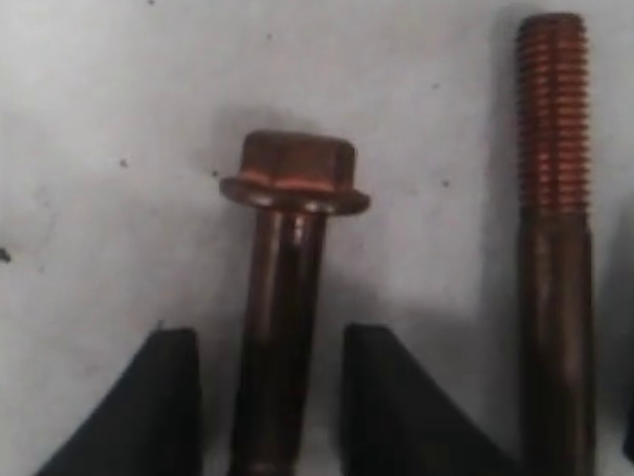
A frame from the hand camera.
Tell me how far into the scene the spot at pixel (175, 452) sits, measured from the camera. Approximately 9.5 centimetres
Tell me how far into the scene the copper bolt at (283, 350) sits, measured from the camera. Approximately 11.5 centimetres
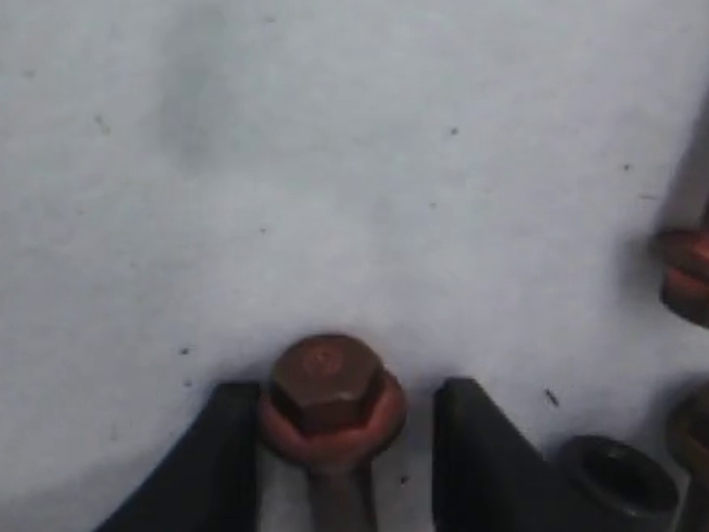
Tell me how far into the scene the bolt at (334, 408) sits, measured from the camera. Approximately 10.5 centimetres
Tell me how far into the scene the spot at pixel (323, 7) sits, measured from the camera. Approximately 9.6 centimetres
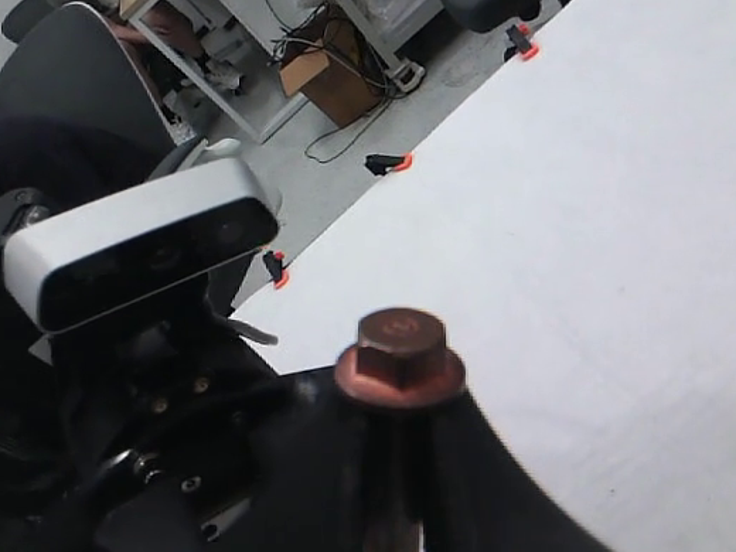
Tell me how far into the scene the copper bolt at (399, 357) sits, measured from the camera. Approximately 9.6 centimetres
Tell me how far into the scene the spot at pixel (552, 217) sits, measured from the camera. Approximately 50.1 centimetres
